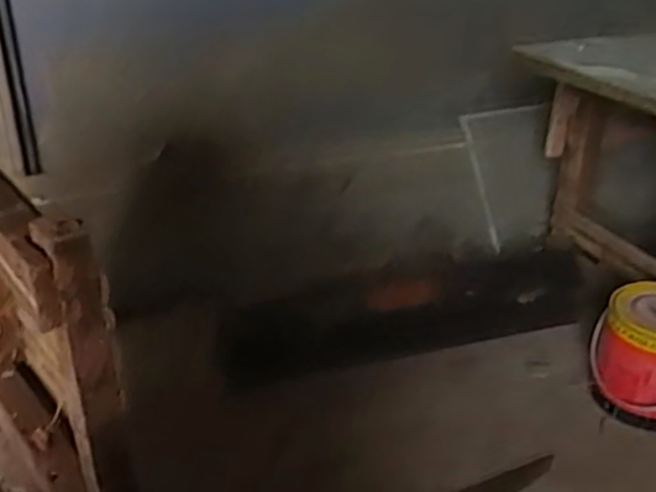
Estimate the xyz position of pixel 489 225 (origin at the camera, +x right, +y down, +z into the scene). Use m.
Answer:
(0.352, -0.044, 1.602)

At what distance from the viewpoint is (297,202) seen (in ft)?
4.888

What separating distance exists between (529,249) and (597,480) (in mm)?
674

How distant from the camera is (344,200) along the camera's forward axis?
150.1cm

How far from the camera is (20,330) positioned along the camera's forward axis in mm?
983

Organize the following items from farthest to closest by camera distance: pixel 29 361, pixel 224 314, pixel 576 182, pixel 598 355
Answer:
pixel 576 182 > pixel 224 314 > pixel 598 355 > pixel 29 361

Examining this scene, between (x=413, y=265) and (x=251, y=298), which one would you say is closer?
(x=251, y=298)

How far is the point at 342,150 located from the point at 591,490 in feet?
2.597

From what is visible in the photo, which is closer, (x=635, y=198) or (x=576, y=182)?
(x=576, y=182)

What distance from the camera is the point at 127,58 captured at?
5.073ft

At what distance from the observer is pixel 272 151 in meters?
1.470

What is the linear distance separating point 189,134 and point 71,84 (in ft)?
0.887

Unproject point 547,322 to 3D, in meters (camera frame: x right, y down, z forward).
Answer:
(0.384, 0.133, 1.288)

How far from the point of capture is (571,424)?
3.626 ft

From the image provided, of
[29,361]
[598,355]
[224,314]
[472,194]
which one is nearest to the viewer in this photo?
[29,361]

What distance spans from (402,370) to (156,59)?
84.1 centimetres

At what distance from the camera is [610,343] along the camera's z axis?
1070 mm

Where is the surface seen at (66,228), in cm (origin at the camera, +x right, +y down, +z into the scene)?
(-22.7, -1.6, 64.0)

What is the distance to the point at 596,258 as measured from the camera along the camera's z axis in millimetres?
1366

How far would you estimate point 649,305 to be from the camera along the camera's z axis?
3.653ft

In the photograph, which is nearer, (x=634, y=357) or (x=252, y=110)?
(x=634, y=357)

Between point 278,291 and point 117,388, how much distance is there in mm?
593

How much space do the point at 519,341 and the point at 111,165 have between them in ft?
2.959
